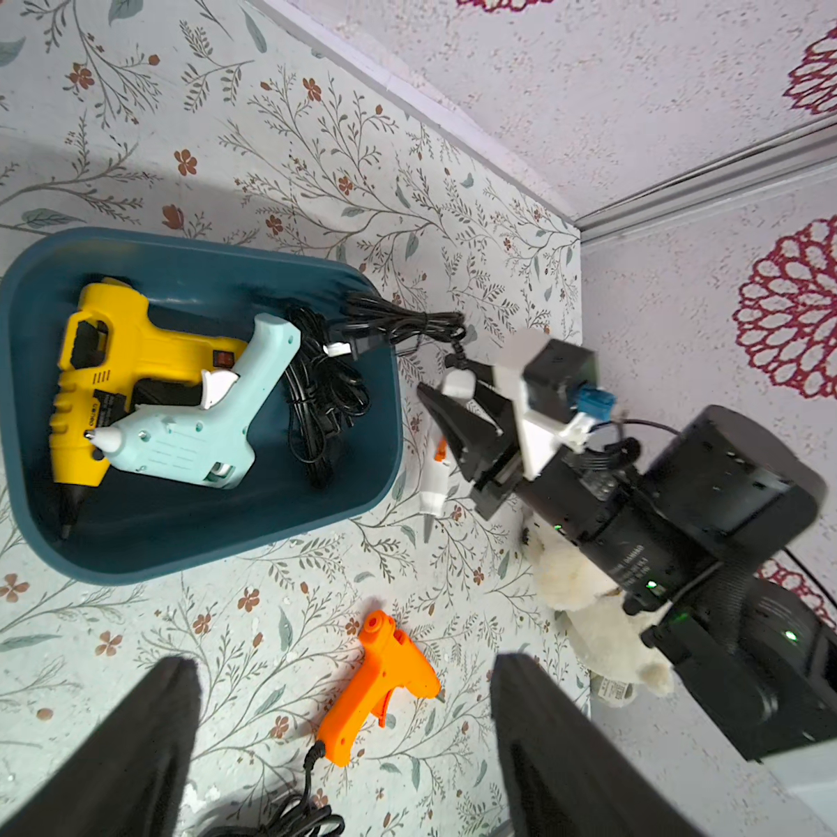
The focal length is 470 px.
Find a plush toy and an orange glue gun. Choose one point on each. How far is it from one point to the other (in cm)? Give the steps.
Plush toy: pixel (577, 591), depth ≈ 48.4 cm
Orange glue gun: pixel (396, 667), depth ≈ 39.4 cm
Offset across the image ≈ 19.8 cm
Depth offset = 48.4 - 39.4 = 9.0 cm
Straight-line distance = √(offset across the image² + depth offset²) = √(19.8² + 9.0²) = 21.7 cm
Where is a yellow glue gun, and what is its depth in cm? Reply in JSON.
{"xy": [117, 350], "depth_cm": 25.2}
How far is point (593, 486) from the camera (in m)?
0.298
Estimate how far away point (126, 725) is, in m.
0.072
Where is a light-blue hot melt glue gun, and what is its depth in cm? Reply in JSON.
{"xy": [177, 443], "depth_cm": 25.1}
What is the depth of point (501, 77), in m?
0.477
